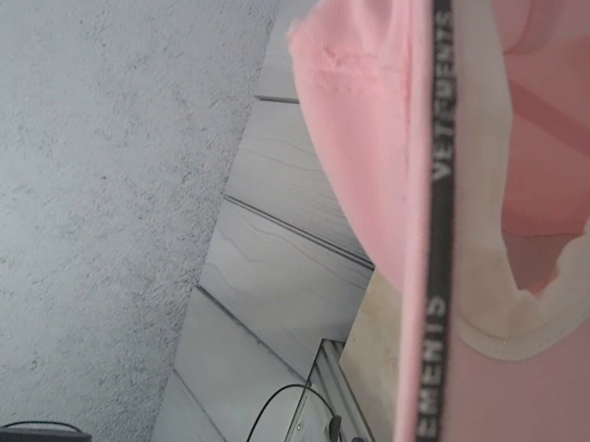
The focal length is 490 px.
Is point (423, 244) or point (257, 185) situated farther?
point (257, 185)

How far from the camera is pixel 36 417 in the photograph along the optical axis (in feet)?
2.347

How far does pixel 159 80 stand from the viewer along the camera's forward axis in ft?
2.084

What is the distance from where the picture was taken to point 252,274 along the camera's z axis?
71.3cm

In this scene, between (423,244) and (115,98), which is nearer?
(423,244)

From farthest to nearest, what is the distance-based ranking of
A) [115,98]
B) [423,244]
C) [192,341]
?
1. [192,341]
2. [115,98]
3. [423,244]

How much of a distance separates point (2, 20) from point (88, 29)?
76 millimetres

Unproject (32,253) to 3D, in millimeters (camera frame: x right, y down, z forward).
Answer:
(-296, 38, 659)

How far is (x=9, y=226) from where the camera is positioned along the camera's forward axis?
0.648 metres

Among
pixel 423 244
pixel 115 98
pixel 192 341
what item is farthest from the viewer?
pixel 192 341

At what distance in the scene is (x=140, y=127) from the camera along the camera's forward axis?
0.645 meters

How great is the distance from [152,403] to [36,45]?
445 mm

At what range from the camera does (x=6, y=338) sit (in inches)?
26.80

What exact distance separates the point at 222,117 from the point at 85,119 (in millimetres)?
148

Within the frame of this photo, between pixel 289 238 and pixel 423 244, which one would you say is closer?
pixel 423 244

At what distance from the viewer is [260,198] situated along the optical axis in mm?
688

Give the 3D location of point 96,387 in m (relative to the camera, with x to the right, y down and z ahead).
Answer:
(-0.252, 0.209, 0.721)

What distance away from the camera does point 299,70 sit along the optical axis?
98 millimetres

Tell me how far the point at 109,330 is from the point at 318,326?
27.7 centimetres

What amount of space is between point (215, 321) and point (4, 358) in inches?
9.56

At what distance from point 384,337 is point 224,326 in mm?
247

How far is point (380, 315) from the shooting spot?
615 mm

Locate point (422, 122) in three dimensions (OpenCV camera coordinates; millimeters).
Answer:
(17, -12, 63)
